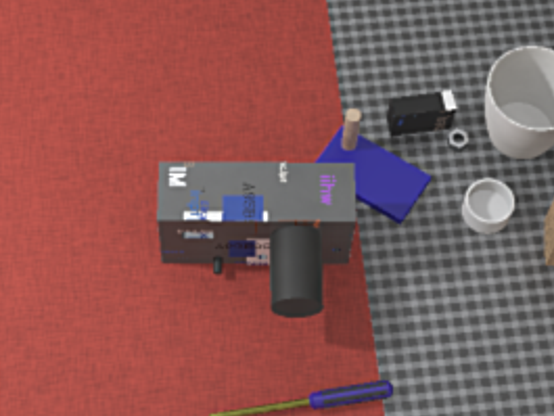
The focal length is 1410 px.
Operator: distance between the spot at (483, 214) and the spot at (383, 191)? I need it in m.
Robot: 0.09
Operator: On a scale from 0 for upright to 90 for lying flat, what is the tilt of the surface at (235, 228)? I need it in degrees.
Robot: 3
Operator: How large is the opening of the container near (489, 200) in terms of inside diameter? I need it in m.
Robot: 0.04
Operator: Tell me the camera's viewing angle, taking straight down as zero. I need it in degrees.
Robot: 26
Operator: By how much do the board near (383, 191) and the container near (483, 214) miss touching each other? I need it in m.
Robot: 0.03
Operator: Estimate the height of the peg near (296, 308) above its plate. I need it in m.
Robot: 0.06
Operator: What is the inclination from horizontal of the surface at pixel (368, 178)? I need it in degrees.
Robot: 0
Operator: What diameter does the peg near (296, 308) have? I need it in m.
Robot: 0.04
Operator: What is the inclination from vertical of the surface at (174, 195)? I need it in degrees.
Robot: 90
